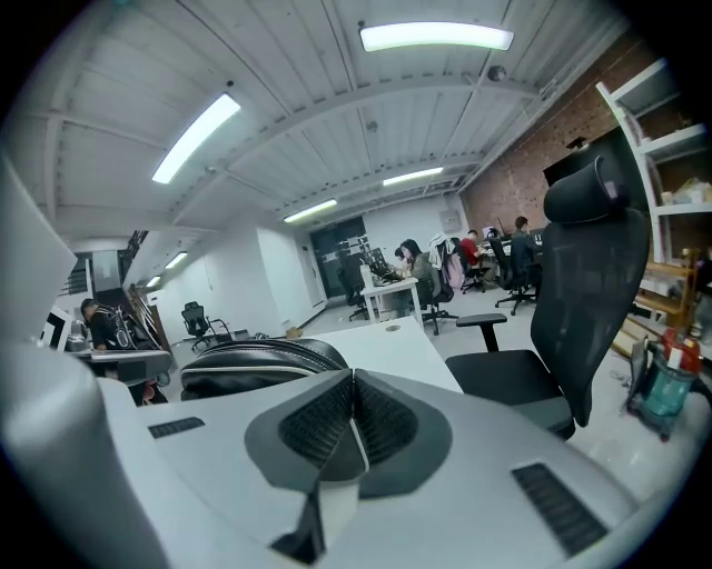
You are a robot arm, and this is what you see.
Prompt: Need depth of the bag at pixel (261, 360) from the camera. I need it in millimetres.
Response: 139 millimetres

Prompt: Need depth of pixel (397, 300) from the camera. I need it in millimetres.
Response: 2178 millimetres

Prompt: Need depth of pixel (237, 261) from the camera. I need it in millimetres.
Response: 3125 millimetres

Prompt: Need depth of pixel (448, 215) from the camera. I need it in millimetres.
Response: 4083 millimetres

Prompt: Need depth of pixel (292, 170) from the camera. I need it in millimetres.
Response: 2344 millimetres

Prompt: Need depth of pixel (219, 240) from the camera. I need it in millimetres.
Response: 3155 millimetres

